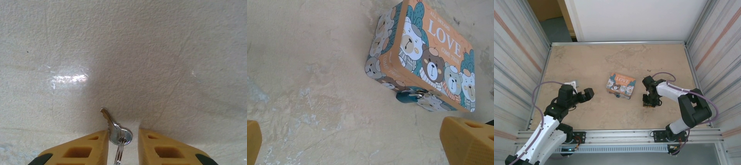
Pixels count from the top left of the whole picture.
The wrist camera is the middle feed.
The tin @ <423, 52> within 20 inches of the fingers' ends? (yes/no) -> Yes
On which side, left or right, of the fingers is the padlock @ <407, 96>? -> Right
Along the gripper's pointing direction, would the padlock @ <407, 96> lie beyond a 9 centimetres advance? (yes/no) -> Yes
